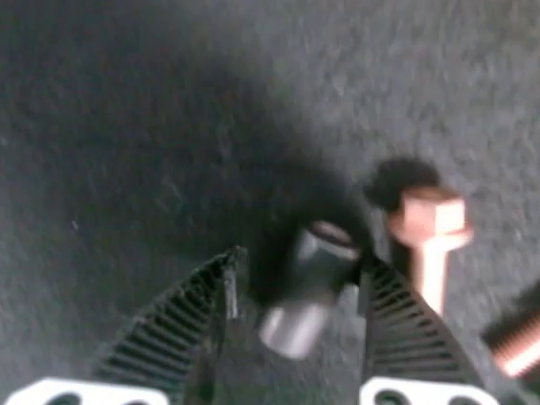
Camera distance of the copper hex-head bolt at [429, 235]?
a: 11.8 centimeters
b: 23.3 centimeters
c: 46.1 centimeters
a
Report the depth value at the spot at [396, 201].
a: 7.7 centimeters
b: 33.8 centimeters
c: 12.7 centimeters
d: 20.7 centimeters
c
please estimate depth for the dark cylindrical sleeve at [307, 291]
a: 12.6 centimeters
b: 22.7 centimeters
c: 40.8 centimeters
a
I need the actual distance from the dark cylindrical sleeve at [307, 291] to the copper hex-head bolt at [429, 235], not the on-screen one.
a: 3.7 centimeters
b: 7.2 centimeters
a
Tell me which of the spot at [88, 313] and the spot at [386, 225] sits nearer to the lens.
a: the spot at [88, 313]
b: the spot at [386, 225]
b
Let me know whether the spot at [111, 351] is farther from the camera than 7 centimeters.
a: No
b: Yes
b
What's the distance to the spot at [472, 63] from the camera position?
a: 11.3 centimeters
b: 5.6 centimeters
a
